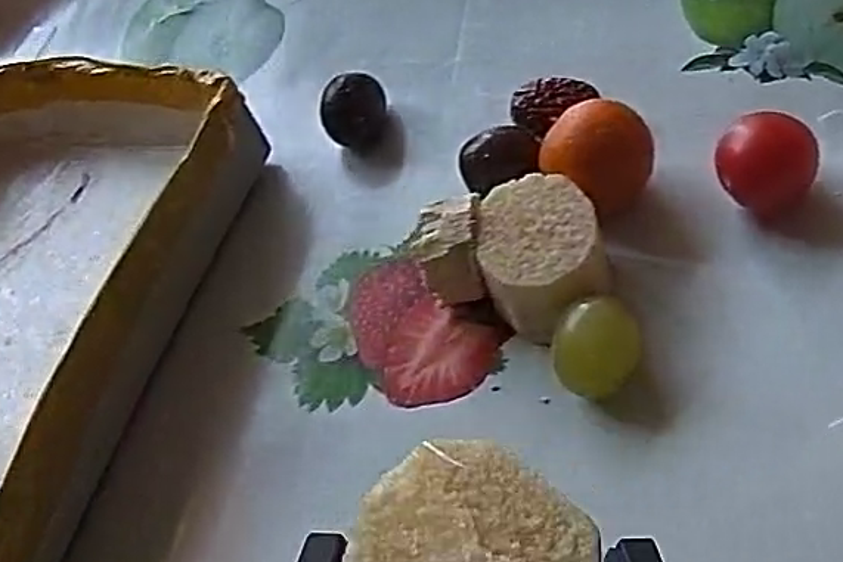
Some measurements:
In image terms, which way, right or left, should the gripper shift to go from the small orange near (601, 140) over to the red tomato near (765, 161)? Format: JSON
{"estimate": "right"}
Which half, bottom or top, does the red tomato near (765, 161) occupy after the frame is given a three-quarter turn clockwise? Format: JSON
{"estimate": "top"}
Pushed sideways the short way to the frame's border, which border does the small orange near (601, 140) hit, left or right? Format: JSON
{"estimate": "right"}
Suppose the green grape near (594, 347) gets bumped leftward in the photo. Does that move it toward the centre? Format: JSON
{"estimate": "yes"}
